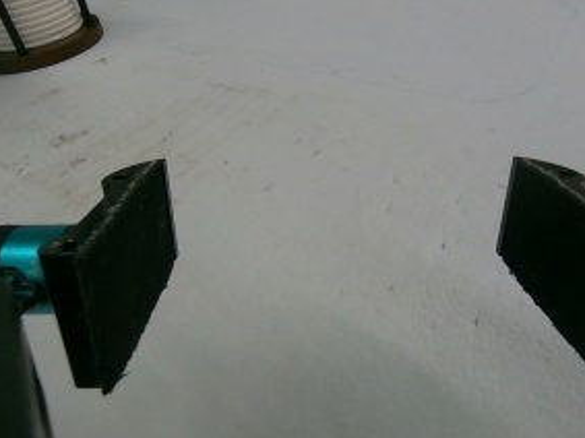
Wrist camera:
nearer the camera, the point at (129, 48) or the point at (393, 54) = point at (393, 54)
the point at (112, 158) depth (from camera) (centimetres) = 23.7
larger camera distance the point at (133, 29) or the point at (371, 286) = point at (133, 29)
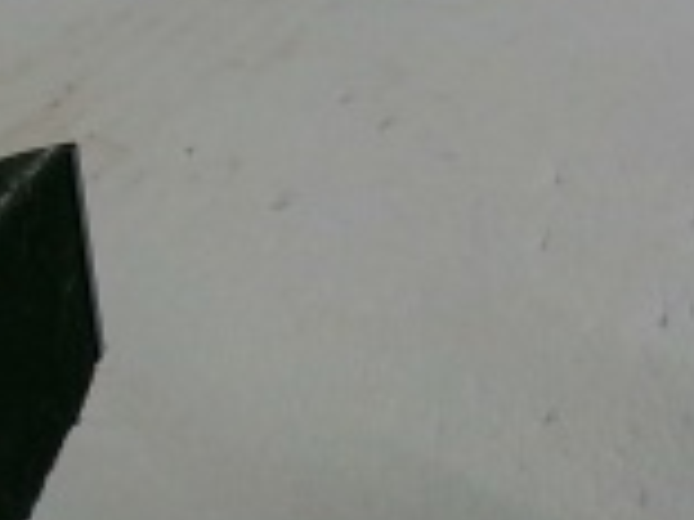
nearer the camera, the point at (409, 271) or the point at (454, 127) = point at (409, 271)
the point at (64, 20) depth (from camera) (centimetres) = 27.7
